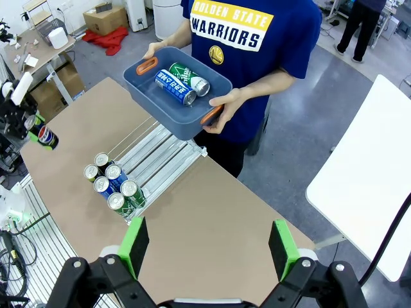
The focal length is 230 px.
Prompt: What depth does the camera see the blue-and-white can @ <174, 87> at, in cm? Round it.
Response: That's 62 cm.

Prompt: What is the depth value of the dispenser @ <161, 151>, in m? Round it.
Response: That's 0.86 m.

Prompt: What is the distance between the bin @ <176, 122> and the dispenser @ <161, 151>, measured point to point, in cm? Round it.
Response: About 35 cm, straight-line.

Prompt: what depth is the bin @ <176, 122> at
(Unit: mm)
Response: 529 mm or so.

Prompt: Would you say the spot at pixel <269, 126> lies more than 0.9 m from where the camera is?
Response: yes

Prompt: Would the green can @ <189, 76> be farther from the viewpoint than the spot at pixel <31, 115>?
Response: yes

